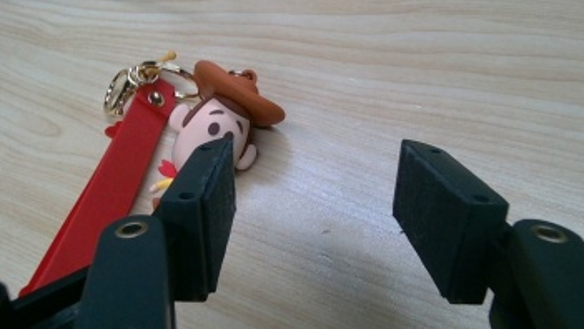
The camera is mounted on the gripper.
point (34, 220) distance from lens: 146 mm
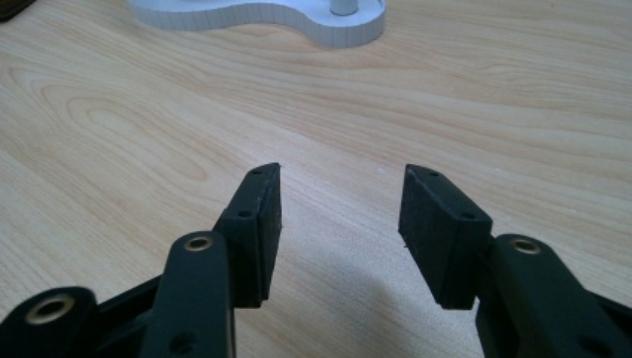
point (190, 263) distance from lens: 63 mm
